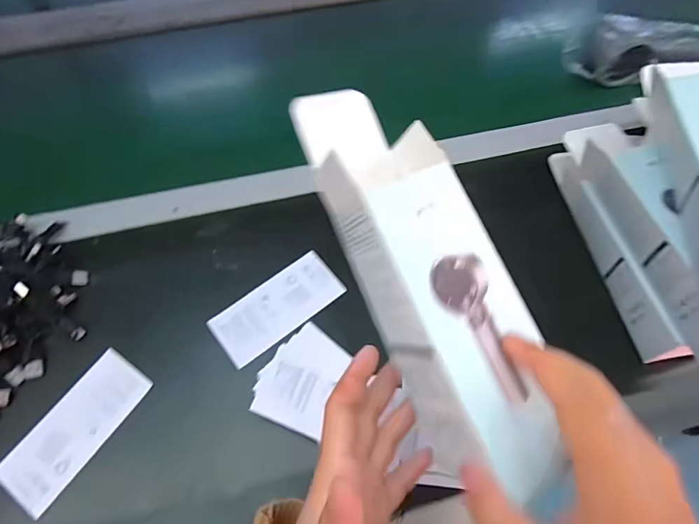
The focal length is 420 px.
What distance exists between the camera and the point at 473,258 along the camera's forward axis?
0.211m

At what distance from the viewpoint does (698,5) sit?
1.358 metres

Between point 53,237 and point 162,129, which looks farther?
point 162,129

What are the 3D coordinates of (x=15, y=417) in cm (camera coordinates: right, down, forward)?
(-27.7, 12.9, 33.8)

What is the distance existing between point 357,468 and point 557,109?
24.16 inches

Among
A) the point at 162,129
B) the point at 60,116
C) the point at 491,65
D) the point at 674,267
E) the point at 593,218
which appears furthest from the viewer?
the point at 162,129

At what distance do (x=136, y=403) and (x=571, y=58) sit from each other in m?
0.628

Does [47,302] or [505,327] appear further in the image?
[47,302]

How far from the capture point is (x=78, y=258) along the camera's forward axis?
0.396 m

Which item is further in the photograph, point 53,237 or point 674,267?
point 53,237

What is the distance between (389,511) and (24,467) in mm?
289

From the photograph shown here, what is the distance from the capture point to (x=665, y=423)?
3.515 feet

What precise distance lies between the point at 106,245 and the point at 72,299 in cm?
6.0

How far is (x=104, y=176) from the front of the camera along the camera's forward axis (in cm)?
93.9

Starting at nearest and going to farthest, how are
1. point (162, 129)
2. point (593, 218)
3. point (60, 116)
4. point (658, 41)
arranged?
point (593, 218) < point (658, 41) < point (60, 116) < point (162, 129)

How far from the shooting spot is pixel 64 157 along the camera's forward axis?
2.727ft

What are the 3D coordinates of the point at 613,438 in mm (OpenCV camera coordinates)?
(112, 75, 184)

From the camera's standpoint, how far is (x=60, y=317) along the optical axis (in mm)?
370

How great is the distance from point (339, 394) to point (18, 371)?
296mm

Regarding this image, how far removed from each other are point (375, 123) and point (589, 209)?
0.252 meters

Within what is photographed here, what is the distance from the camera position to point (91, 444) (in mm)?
332

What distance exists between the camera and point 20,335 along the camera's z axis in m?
0.356

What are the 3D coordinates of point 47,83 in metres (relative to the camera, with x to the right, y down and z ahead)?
(-0.557, -0.328, 0.756)
